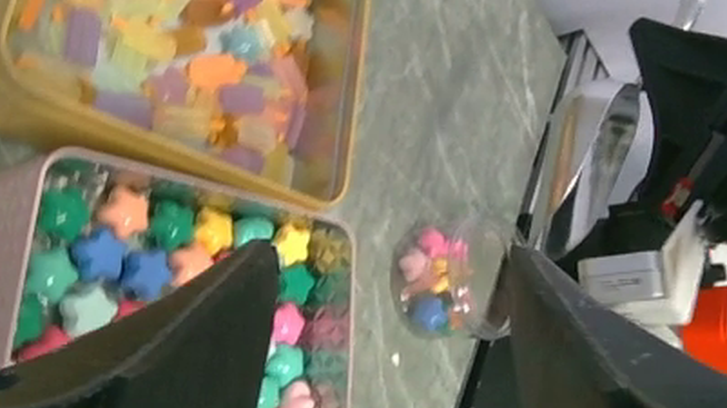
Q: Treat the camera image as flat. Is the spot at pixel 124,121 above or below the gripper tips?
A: above
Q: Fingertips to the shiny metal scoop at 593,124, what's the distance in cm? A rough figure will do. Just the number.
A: 27
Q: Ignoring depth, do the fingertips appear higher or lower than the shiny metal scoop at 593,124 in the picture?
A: lower
